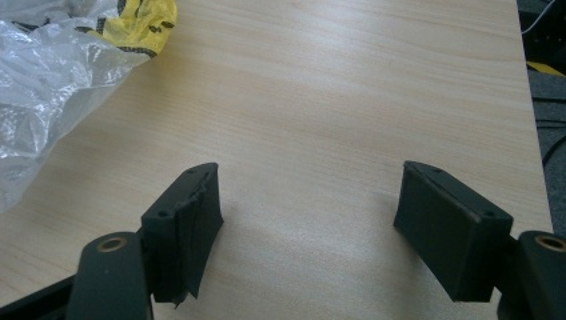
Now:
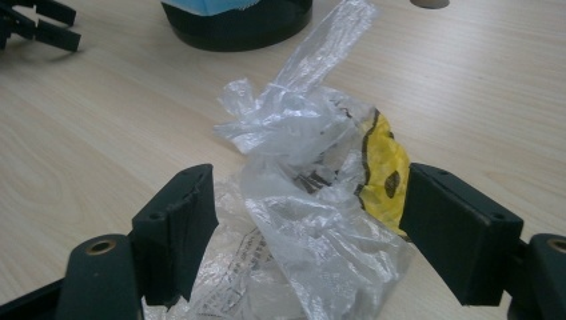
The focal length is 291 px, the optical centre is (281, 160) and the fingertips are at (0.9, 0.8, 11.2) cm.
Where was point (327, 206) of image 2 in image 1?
[34, 39]
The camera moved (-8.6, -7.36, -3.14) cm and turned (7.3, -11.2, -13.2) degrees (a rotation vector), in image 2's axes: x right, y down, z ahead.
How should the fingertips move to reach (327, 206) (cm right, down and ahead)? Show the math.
Match in image 1: (34, 39)
Lens distortion: small
Corrected for the turn = (34, 39) rotated by (-7.3, 11.2, 13.2) degrees = (151, 54)
Disparity in x = 151 - 327 = -176 px
Pixels from centre = 151 - 281 = -130 px
Depth = (focal length * move right - pixels from centre * move ahead) / disparity = (291 * (-8.6) - (-130) * (-3.14)) / (-176) = (-2502.6 - 408.2) / (-176) = -2910.8 / (-176) = 16.5 cm
Right of the camera = (x - centre x) * depth / focal length = (327 - 281) * 16.5 / 291 = 2.6 cm
Down from the camera = (y - centre y) * depth / focal length = (206 - 160) * 16.5 / 291 = 2.6 cm
From the fingertips = (right, down, depth) - fingertips = (2.6, 2.6, 16.5) - (0.9, 0.8, 11.2) = (1.7, 1.8, 5.3) cm
Is that point where the fingertips would close? no
